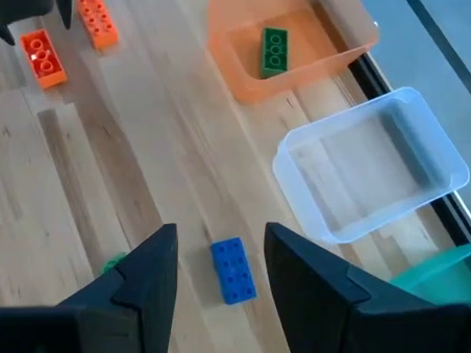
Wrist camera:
Is the blue block at (236, 282) less than 19 centimeters from where the fingers end?
Options: No | Yes
=> No
Which one, up or down in the camera frame, makes the tool point straight at the green block at (275, 35)?
Options: down | up
=> up
Approach-axis distance from fingertips to the green block at (275, 35), please.
Options: 37.9 centimeters | 17.8 centimeters | 8.3 centimeters
=> 37.9 centimeters
How much left-right adjustment before the fingers are lined up with the green block at (275, 35)?
Options: 9.6 centimeters to the right | 9.6 centimeters to the left
=> 9.6 centimeters to the right
